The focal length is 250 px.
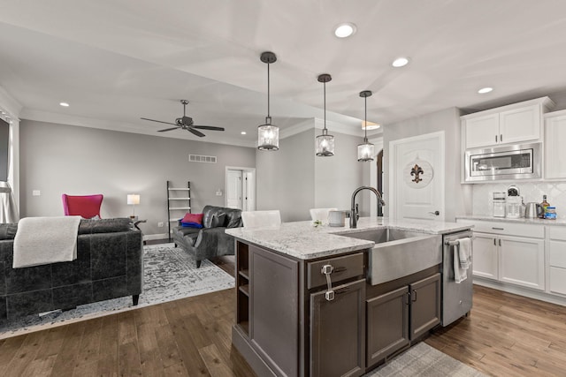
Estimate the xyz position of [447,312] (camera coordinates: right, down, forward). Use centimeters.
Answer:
(140, 107, 213)

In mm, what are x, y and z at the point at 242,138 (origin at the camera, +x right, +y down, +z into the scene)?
(-1214, -1521, 7523)

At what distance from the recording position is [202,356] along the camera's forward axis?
6.12ft

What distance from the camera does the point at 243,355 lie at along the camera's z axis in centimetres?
185

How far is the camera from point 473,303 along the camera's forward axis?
276 cm

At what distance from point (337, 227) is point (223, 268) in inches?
90.0

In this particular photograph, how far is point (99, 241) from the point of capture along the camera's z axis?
2.37 m

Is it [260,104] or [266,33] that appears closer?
[266,33]

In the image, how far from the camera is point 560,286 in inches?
105

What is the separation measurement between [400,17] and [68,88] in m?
4.91

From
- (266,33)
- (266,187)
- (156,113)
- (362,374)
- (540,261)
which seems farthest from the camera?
(266,187)

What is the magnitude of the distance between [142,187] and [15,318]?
14.9 feet

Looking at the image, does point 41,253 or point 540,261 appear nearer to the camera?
point 41,253

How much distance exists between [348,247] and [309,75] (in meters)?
1.90

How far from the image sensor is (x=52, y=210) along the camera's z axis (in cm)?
536

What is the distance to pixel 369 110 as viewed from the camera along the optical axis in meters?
3.69

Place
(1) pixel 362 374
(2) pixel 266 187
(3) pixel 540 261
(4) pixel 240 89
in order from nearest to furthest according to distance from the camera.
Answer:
(1) pixel 362 374 < (3) pixel 540 261 < (4) pixel 240 89 < (2) pixel 266 187

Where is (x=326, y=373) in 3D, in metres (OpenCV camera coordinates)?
(0.24, 1.02, 1.38)

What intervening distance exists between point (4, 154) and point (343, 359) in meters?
6.14

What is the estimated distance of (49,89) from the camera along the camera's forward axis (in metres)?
4.10

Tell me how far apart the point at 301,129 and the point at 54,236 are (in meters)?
4.88

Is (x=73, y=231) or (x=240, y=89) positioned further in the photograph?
(x=240, y=89)

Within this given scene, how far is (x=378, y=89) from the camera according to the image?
295cm
